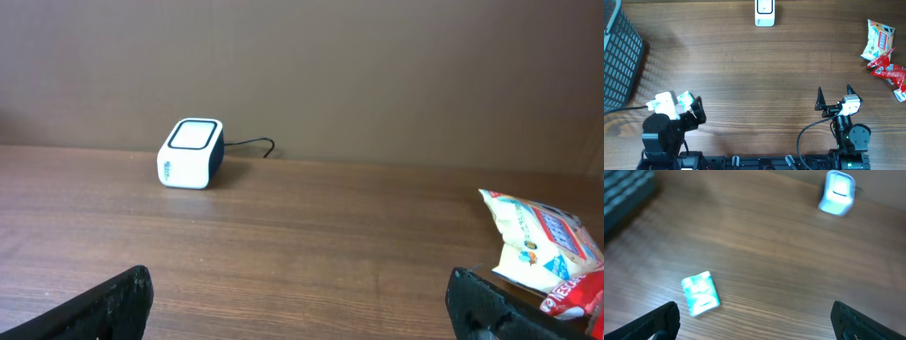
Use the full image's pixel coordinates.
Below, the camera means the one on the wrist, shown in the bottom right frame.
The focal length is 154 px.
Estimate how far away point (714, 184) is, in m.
0.491
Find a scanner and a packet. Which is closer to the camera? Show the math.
Scanner: pixel (836, 192), depth ≈ 49.6 cm
Packet: pixel (701, 294), depth ≈ 29.6 cm
Compare the depths: 29.6 < 49.6
Closer to the camera: packet
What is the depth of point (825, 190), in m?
0.516
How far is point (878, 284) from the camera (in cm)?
43.1
